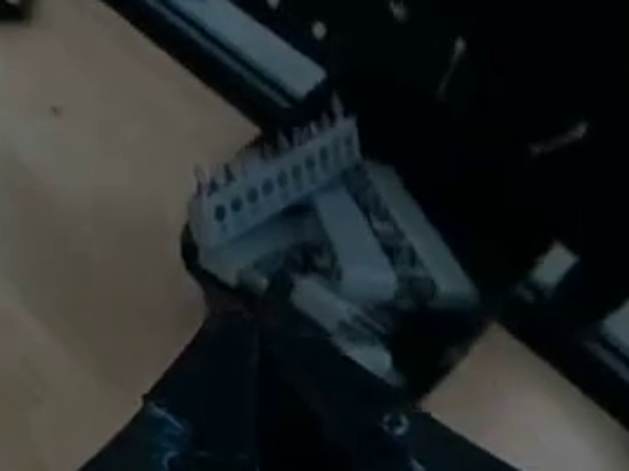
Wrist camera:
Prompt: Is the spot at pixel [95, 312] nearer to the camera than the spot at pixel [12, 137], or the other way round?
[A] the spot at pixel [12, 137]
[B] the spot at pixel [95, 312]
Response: [B]

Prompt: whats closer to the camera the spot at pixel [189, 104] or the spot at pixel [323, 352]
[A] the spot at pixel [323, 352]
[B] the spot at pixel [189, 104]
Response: [A]

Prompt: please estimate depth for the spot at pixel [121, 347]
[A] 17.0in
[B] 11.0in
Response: [B]

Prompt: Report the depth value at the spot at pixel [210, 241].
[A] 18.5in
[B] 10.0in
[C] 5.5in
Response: [B]

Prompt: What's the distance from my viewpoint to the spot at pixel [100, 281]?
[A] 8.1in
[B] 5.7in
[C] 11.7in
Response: [C]

